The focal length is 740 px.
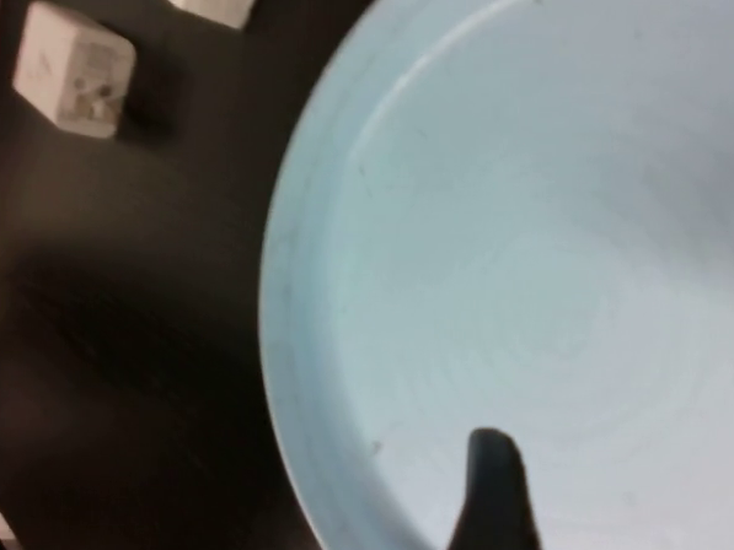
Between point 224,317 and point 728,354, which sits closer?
point 728,354

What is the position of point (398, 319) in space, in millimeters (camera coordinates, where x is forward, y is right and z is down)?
(225, 10, 14)

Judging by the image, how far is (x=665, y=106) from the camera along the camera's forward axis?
6.80 inches

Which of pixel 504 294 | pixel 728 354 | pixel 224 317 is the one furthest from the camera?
pixel 224 317

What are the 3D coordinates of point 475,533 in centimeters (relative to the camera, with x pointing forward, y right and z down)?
(8.5, 1.2, 3.0)

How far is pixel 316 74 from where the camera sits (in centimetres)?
25.6

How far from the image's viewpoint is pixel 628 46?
179 mm

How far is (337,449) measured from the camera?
24.1cm

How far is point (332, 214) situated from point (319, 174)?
1.4 centimetres

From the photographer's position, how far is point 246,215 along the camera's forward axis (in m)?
0.279

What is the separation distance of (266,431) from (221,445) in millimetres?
27

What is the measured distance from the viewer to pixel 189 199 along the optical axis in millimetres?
304

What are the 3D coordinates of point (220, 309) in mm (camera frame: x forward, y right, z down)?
(289, -57, 14)

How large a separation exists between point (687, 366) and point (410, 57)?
0.119 m

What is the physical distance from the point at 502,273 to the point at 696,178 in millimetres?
54

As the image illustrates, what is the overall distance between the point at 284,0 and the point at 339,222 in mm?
86

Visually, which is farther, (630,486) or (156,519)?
(156,519)

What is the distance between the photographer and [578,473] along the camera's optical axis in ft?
0.605

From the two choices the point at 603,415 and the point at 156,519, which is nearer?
the point at 603,415

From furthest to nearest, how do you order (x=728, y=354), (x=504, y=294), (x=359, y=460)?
(x=359, y=460) → (x=504, y=294) → (x=728, y=354)

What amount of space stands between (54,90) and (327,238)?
0.162 metres

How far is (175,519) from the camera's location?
12.10 inches

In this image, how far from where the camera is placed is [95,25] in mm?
329
